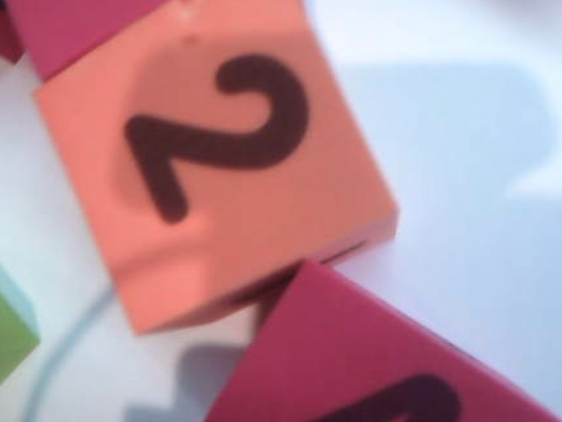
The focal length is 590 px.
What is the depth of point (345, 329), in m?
0.10
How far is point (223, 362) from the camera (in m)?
0.15
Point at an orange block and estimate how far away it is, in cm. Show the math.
Location: (216, 156)
Edge pixels: (83, 206), (338, 89)
Span in pixels = sqrt((338 - 83)^2 + (206 - 89)^2) = 281 px
Physical span: about 4.9 cm
Distance from the camera = focal length * physical span / span in pixels = 590 * 4.9 / 281 = 10.3 cm
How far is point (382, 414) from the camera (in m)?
0.10
